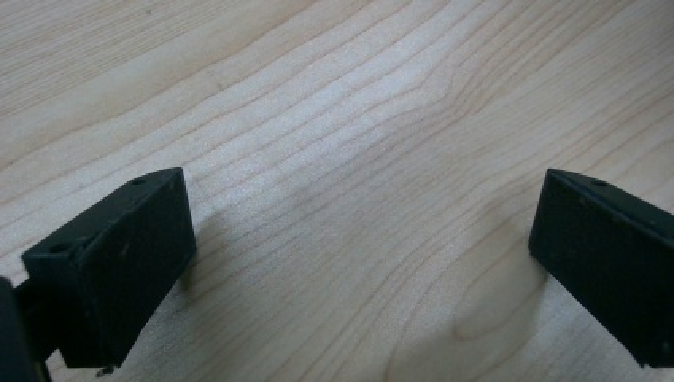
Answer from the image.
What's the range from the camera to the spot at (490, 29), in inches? Estimated at 4.9 inches.
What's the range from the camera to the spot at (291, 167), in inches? Estimated at 4.1 inches.
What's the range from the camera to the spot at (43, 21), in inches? Estimated at 4.9 inches.
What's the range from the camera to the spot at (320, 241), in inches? Estimated at 3.7 inches.
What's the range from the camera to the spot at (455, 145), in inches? Estimated at 4.2 inches.
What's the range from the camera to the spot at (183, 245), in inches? Estimated at 3.2 inches.
